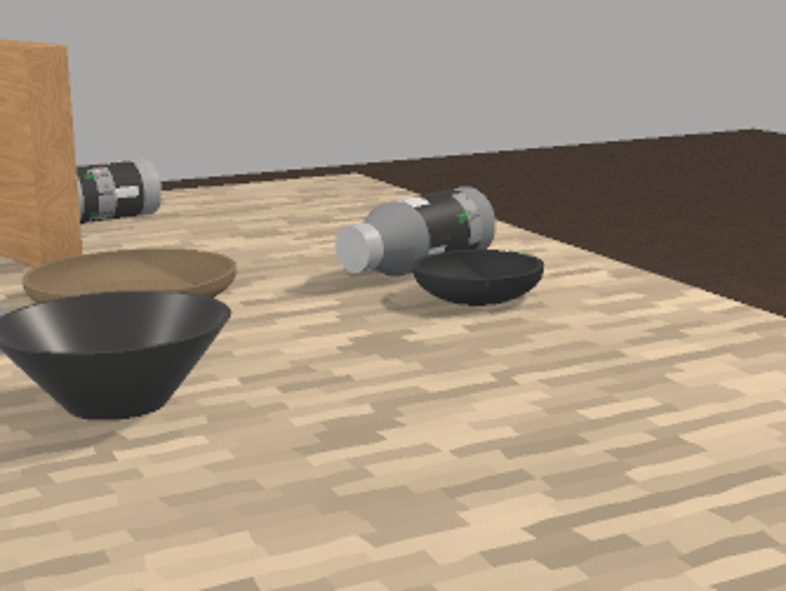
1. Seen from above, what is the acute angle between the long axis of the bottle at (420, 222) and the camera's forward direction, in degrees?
Around 44 degrees
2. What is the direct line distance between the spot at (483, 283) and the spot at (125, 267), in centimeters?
Around 24.9 centimeters
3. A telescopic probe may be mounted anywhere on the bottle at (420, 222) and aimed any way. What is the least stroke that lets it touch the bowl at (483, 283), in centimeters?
Around 1.4 centimeters
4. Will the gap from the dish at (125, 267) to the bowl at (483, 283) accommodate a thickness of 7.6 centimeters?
Yes
